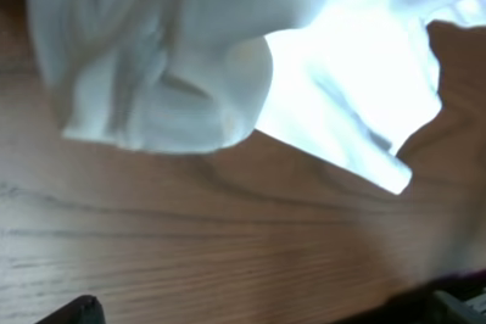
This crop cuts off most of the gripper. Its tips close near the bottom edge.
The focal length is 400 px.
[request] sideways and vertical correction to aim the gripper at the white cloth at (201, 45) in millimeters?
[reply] left by 14 mm, up by 55 mm
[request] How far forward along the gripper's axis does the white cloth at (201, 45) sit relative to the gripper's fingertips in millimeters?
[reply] 45 mm
